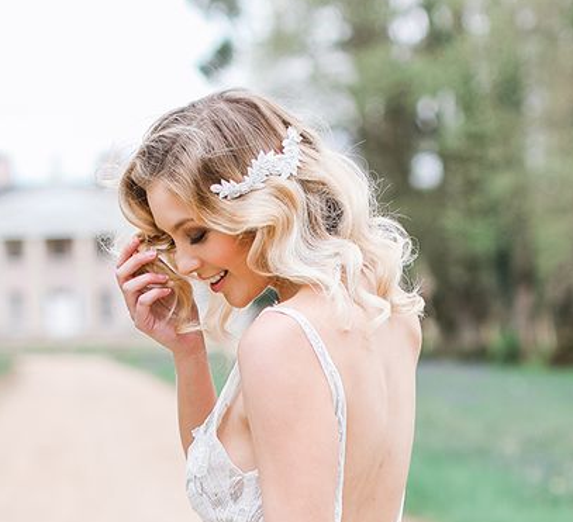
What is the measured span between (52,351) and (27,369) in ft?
57.1

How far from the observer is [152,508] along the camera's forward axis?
402 inches

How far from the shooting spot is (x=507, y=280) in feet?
112

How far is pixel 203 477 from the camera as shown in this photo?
191cm

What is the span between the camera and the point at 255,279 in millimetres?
1975

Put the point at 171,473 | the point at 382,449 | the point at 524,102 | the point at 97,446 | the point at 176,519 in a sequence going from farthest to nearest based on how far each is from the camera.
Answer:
the point at 524,102 → the point at 97,446 → the point at 171,473 → the point at 176,519 → the point at 382,449

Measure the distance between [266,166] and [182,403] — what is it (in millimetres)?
637

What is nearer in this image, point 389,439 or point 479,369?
point 389,439

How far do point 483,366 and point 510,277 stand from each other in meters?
7.10

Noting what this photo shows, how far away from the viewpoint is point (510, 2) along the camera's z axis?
19.9 meters

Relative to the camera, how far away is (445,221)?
1020 inches

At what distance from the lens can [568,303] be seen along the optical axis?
93.2 feet

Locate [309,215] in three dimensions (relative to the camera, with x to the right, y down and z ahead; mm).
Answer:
(37, -72, 1943)

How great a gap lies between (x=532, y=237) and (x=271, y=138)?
92.1 feet

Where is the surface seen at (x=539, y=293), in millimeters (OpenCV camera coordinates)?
(7448, 956, 35083)

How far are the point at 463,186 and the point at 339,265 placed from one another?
80.3ft

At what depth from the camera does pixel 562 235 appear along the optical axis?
2819 cm

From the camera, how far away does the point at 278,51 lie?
80.4ft

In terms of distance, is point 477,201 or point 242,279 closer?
point 242,279

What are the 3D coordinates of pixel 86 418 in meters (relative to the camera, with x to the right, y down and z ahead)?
(-3.13, 2.47, 18.56)

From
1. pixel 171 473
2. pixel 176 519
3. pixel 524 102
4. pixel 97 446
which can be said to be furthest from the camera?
pixel 524 102

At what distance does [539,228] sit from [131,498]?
19179 millimetres

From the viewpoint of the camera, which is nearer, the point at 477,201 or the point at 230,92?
the point at 230,92
